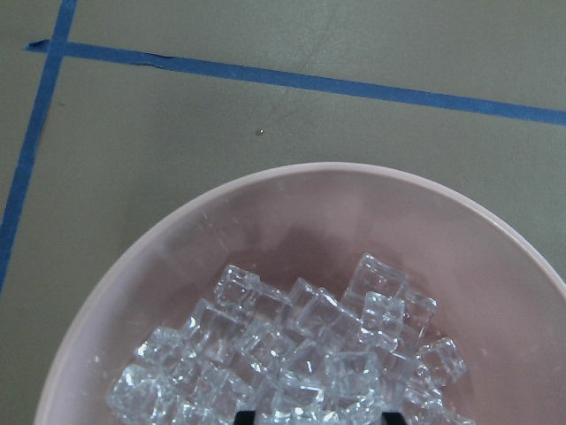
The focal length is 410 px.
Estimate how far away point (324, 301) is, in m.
0.205
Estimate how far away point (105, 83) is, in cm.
25.8
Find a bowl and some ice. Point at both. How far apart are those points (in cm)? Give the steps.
Bowl: at (292, 221), depth ≈ 19.1 cm
Ice: at (440, 356), depth ≈ 21.1 cm
Offset across the image ≈ 10.4 cm
Depth offset = 21.1 - 19.1 = 2.0 cm
Distance = sqrt(offset across the image^2 + depth offset^2) = sqrt(10.4^2 + 2.0^2) = 10.6 cm
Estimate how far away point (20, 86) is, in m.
0.254
